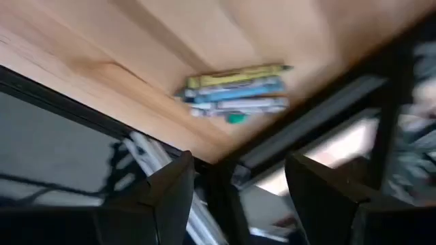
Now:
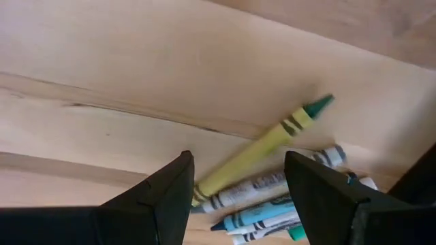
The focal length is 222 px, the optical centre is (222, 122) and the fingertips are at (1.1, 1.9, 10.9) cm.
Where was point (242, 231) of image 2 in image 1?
[201, 105]
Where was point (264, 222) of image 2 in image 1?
[219, 103]
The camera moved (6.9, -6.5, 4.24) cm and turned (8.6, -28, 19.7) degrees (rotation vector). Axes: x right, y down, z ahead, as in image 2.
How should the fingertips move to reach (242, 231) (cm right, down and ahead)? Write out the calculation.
Same point in image 1: (201, 105)
Lens distortion: small
Without the rotation = (201, 105) rotated by (-8.6, 28, -19.7) degrees = (313, 127)
Disparity in y = 127 - 231 = -104 px
Pixels from centre = 127 - 122 = 5 px
Depth = (focal length * move down - pixels from centre * move ahead) / disparity = (222 * (-6.5) - 5 * 4.24) / (-104) = (-1443 - 21.2) / (-104) = -1464.2 / (-104) = 14.1 cm
Right of the camera = (x - centre x) * depth / focal length = (242 - 222) * 14.1 / 222 = 1.3 cm
Down from the camera = (y - centre y) * depth / focal length = (231 - 122) * 14.1 / 222 = 6.9 cm
Offset = (right, down, depth) - fingertips = (1.3, 6.9, 14.1) - (1.1, 1.9, 10.9) = (0.2, 5.0, 3.2) cm
Between the fingers? no
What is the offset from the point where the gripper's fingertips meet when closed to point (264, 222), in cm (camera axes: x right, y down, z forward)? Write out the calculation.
Same point in image 1: (219, 103)
Lens distortion: small
Without the rotation = (219, 103) rotated by (-8.6, 28, -19.7) degrees = (333, 118)
Disparity in y = 118 - 222 = -104 px
Pixels from centre = 118 - 122 = -4 px
Depth = (focal length * move down - pixels from centre * move ahead) / disparity = (222 * (-6.5) - (-4) * 4.24) / (-104) = (-1443 - (-16.96)) / (-104) = -1426.04 / (-104) = 13.7 cm
Right of the camera = (x - centre x) * depth / focal length = (264 - 222) * 13.7 / 222 = 2.6 cm
Down from the camera = (y - centre y) * depth / focal length = (222 - 122) * 13.7 / 222 = 6.2 cm
Offset = (right, down, depth) - fingertips = (2.6, 6.2, 13.7) - (1.1, 1.9, 10.9) = (1.5, 4.3, 2.8) cm
Between the fingers? no
